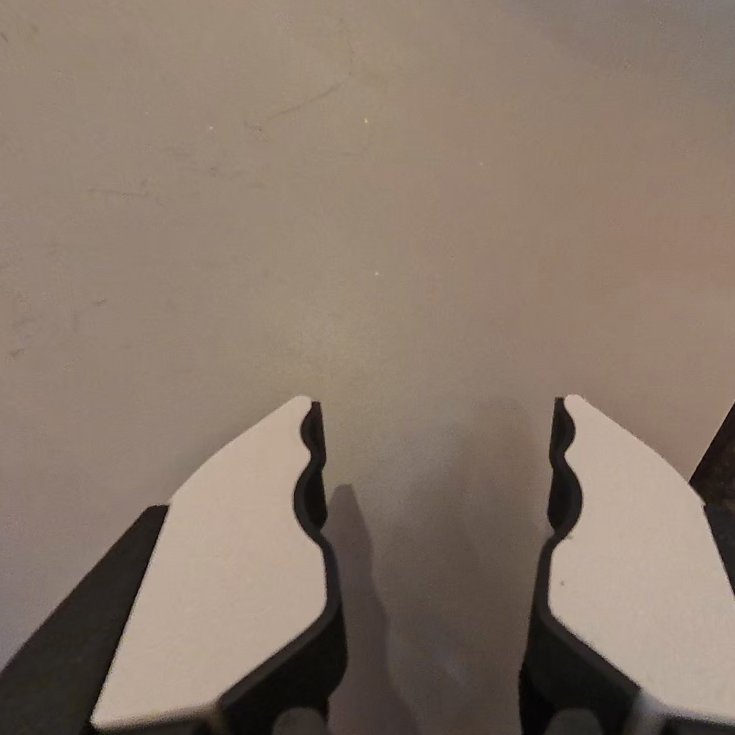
- the scuffed grey worktop at x=223, y=151 camera depth: 23 cm
- direct distance the spot at x=105, y=114–the scuffed grey worktop at x=223, y=151: 5 cm
- estimated depth of the spot at x=105, y=114: 24 cm
- the spot at x=574, y=108 vs the spot at x=540, y=575 nearer: the spot at x=540, y=575
- distance from camera to the spot at x=349, y=294: 20 cm
- the spot at x=711, y=422 compared to the spot at x=296, y=447, nearer: the spot at x=296, y=447
